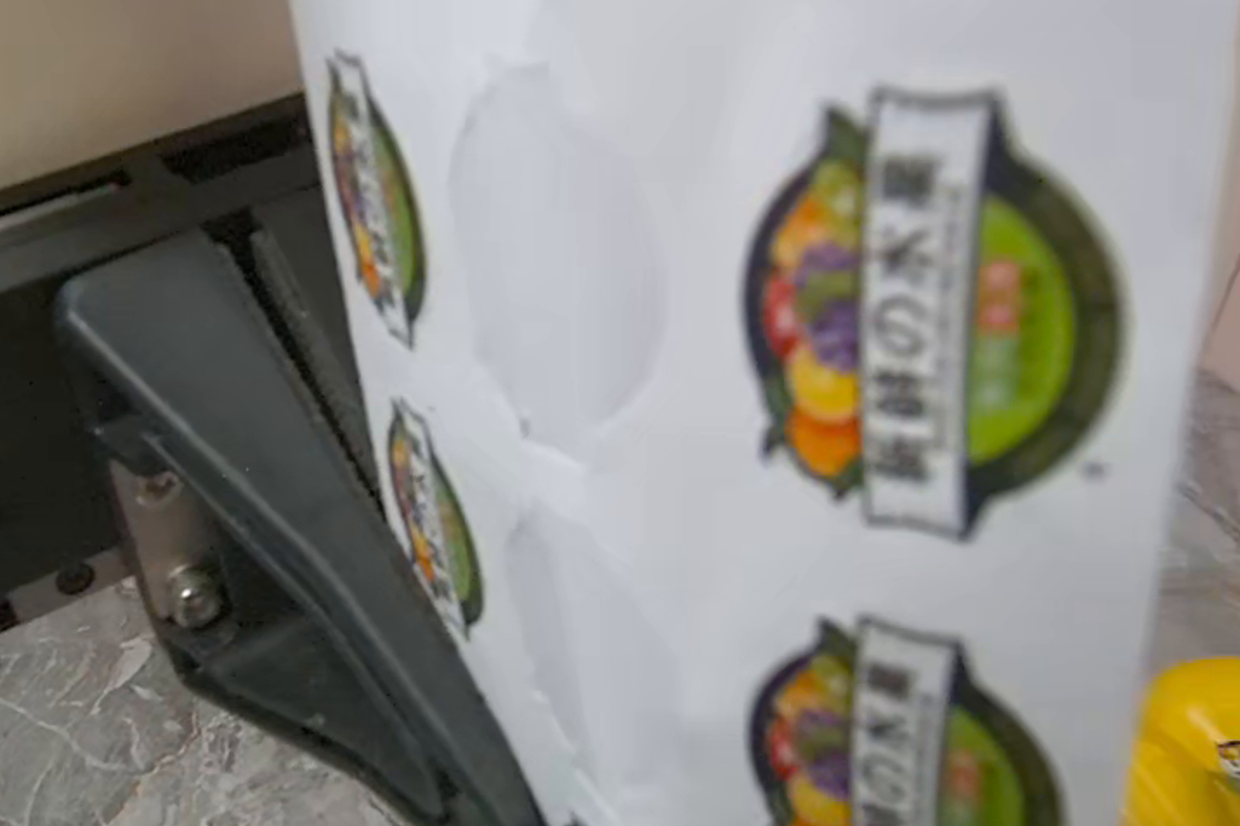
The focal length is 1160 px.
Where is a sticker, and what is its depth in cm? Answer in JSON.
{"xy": [930, 290], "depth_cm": 5.8}
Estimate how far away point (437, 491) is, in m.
0.11
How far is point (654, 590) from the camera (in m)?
0.08
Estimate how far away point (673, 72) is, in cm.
6.6
